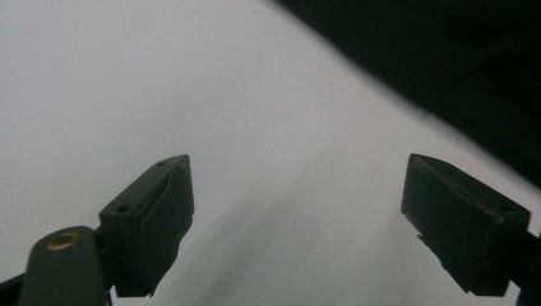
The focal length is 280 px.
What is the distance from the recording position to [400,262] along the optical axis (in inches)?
5.01

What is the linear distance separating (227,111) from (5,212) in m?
0.117

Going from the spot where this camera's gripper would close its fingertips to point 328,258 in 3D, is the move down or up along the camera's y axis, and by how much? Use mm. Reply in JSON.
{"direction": "down", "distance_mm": 41}

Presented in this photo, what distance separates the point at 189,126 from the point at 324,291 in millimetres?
109

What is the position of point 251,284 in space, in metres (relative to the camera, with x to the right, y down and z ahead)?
(-0.008, 0.057, 0.119)

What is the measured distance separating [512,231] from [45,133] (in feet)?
0.660

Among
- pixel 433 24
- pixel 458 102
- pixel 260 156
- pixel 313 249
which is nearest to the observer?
pixel 313 249

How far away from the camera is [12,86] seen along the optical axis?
164mm

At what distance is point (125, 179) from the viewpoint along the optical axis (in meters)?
0.140

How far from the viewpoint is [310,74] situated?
182 mm

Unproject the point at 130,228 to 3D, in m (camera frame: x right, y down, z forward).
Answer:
(-0.032, 0.017, 0.063)

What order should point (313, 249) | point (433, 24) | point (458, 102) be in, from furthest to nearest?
point (433, 24) → point (458, 102) → point (313, 249)

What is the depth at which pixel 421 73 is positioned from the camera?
0.616 ft

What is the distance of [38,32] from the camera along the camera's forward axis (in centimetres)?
18.7

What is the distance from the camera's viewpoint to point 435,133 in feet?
0.538

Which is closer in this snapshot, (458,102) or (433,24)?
(458,102)

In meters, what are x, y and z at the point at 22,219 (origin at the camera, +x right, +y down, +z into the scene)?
(-0.115, 0.031, 0.127)

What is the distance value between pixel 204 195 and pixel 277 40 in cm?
12.3

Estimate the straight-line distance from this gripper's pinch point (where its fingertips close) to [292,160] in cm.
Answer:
3.7

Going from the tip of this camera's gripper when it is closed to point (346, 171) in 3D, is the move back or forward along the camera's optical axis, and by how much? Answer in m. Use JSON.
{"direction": "forward", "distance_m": 0.035}

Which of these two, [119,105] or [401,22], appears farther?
[401,22]

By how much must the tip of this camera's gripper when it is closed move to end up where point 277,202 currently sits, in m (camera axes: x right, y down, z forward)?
(-0.006, 0.017, 0.025)

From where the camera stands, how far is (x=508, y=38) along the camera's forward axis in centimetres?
20.4

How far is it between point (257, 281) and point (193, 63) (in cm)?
13.8

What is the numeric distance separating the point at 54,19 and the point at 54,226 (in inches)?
6.07

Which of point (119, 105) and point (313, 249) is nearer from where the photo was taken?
point (313, 249)

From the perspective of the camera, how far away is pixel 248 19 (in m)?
0.206
